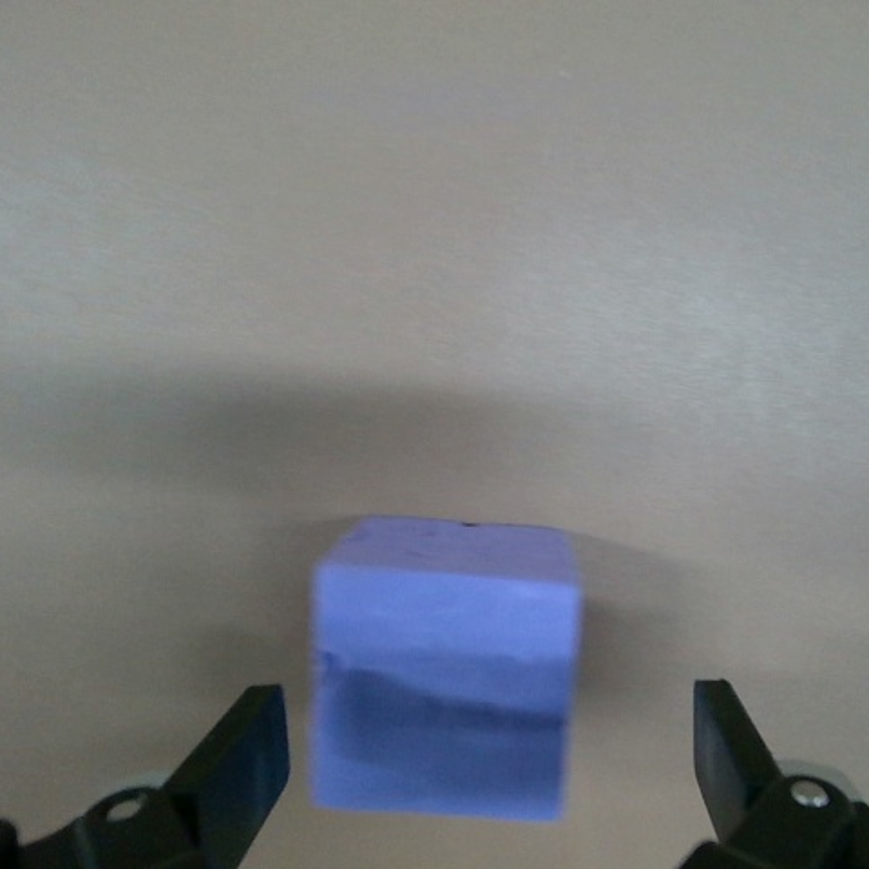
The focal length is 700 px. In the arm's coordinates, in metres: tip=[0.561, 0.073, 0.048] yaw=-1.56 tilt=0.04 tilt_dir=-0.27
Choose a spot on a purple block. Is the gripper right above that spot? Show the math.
Purple block: pixel (448, 623)
Where the gripper would land: (492, 692)
Error right in the image ≈ -0.009 m
Error up in the image ≈ 0.020 m
Image right, in the arm's axes = (cos(yaw), sin(yaw)) = (cos(-1.56), sin(-1.56)) = (0.011, -1.000)
Image up, in the arm's axes = (-sin(yaw), cos(yaw)) = (1.000, 0.011)
Move = error right × image right + error up × image up = -0.009 × (0.011, -1.000) + 0.020 × (1.000, 0.011) = (0.020, 0.009) m
New position = tip + move = (0.561, 0.073) + (0.020, 0.009) = (0.581, 0.082) m
Length of the move = √(0.020² + 0.009²) = 0.022 m
Lined up (within 0.02 m)? 0.022 ≥ 0.02, so no
